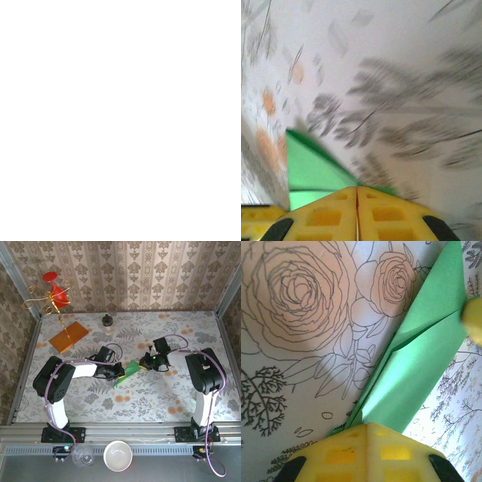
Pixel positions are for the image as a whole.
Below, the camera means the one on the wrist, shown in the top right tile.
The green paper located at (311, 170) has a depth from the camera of 4.4in.
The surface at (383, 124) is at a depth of 2.8in.
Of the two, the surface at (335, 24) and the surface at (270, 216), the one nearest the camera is the surface at (335, 24).
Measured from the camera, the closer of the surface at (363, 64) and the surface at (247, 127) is the surface at (363, 64).
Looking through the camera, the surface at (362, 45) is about 2.7in away.
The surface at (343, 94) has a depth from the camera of 3.2in.
